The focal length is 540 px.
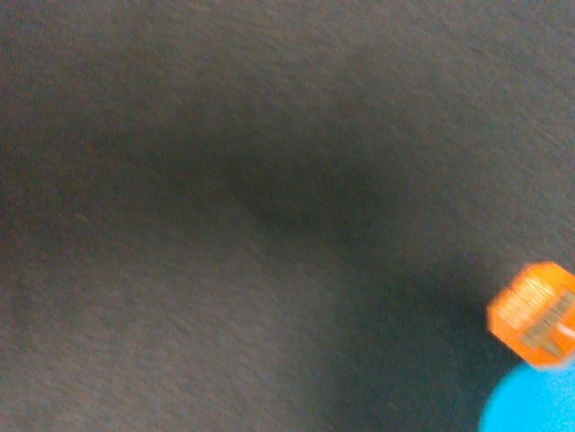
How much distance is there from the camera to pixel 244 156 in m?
0.175

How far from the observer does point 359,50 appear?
17.4cm

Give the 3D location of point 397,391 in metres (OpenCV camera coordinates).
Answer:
(0.035, 0.055, 0.174)

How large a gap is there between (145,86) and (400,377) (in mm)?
123

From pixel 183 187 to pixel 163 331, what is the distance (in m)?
0.047

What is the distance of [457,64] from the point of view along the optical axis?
0.173 m

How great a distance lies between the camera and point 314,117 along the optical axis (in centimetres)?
17.4

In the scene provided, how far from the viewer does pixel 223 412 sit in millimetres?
176

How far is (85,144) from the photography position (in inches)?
6.93

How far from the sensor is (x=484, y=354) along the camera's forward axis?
0.173 meters

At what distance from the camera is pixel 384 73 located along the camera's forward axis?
17.4 cm

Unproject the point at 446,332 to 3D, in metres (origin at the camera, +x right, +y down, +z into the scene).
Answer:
(0.050, 0.037, 0.174)

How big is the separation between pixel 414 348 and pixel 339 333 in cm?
2.4

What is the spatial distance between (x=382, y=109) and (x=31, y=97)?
0.112 m

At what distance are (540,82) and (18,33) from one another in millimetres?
166

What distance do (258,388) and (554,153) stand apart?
4.70 inches

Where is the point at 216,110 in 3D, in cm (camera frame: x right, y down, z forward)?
(-2.3, -3.4, 17.5)

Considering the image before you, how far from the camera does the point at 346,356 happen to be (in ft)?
0.574
